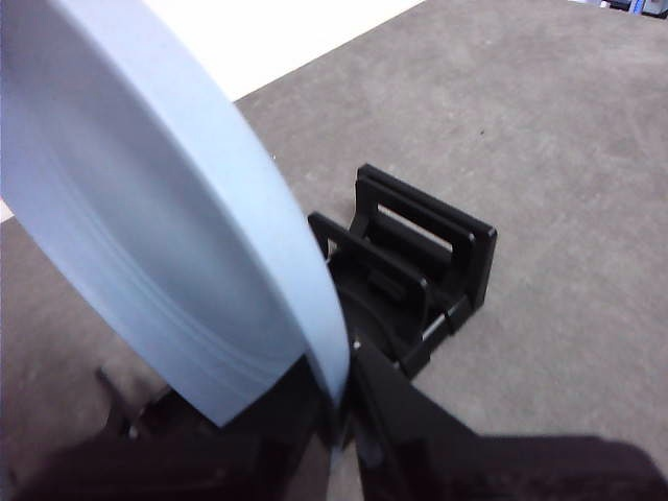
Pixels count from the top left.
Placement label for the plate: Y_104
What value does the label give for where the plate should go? The label gives the value Y_104.
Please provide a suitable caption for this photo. A light blue plate is seen close to the camera, with a black rack on a grey surface behind it.
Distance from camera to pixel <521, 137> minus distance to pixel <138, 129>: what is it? 15.5 inches
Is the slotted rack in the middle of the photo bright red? No, the slotted rack is black rather than bright red.
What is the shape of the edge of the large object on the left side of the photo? Its edge is curved, like part of a circle.
